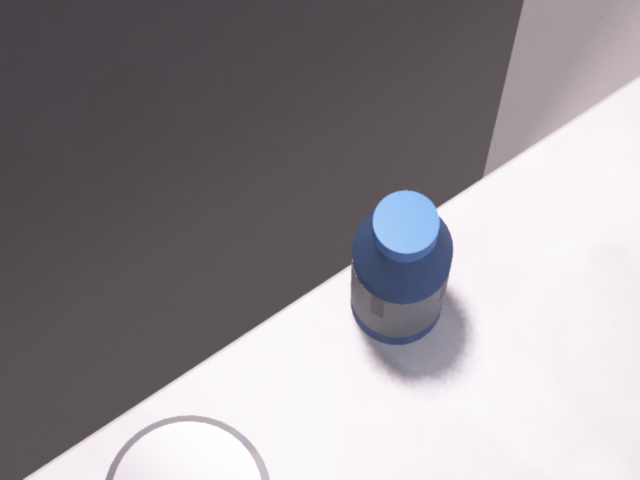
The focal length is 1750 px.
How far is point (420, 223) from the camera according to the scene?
2.577 feet

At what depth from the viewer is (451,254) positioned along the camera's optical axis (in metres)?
0.82

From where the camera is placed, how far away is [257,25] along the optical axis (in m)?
0.98

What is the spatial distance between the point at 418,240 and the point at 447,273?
0.04 m

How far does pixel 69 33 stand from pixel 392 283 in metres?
0.20

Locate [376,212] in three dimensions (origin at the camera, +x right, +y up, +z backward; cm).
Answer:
(2.5, 1.2, -78.7)

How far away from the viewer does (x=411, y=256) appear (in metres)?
0.79

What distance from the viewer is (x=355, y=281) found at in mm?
839

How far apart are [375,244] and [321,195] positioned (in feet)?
1.70

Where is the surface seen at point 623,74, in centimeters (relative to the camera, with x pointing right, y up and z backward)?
(30.0, 16.4, -172.9)

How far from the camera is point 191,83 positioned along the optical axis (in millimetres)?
997

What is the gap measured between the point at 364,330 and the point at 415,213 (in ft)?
0.40

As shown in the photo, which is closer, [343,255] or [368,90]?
[368,90]

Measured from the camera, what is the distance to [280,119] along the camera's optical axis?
1.13 meters

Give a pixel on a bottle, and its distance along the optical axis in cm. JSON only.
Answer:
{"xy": [400, 269], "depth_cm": 79.9}

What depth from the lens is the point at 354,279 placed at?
33.07 inches

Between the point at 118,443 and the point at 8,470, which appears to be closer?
the point at 118,443
